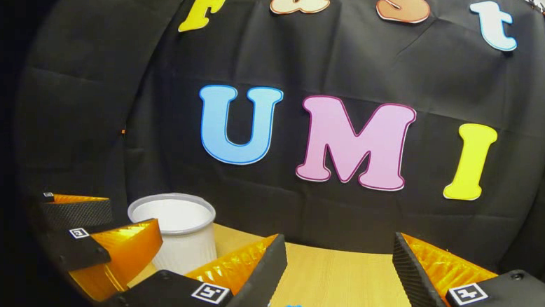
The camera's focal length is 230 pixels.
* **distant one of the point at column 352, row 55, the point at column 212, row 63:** the point at column 212, row 63
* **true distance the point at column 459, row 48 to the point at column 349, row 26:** 31.9 centimeters
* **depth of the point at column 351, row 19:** 50.2 centimeters
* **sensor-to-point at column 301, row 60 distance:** 56.8 centimeters
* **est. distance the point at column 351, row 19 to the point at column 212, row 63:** 43.0 centimeters
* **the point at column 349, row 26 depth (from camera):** 50.7 centimeters
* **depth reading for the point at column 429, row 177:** 50.9 centimeters
